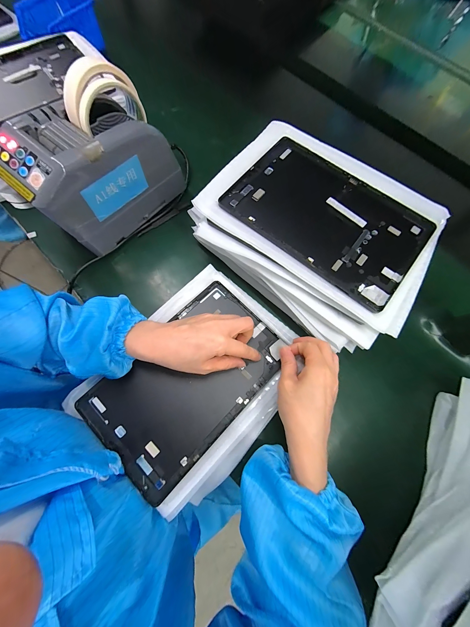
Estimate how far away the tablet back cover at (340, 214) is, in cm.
29.8
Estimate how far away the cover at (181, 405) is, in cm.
29.8
